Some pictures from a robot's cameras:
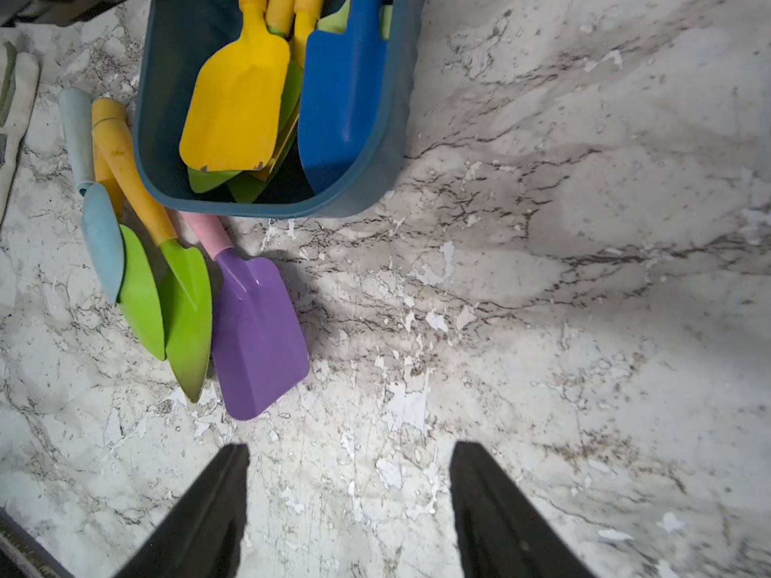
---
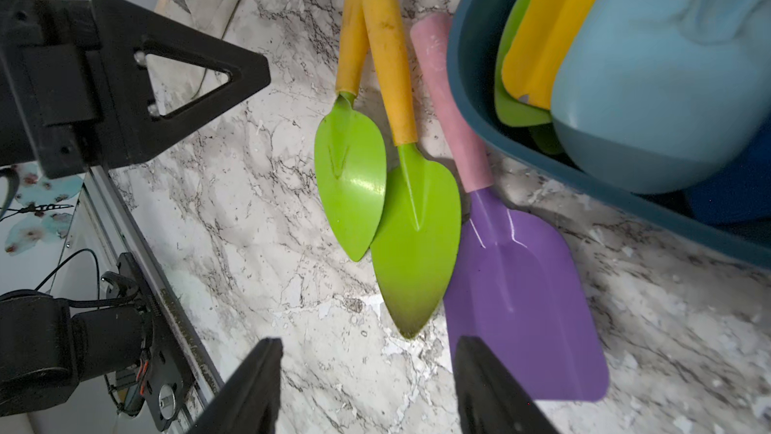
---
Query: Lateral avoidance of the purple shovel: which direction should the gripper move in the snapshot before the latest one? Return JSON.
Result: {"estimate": "right"}
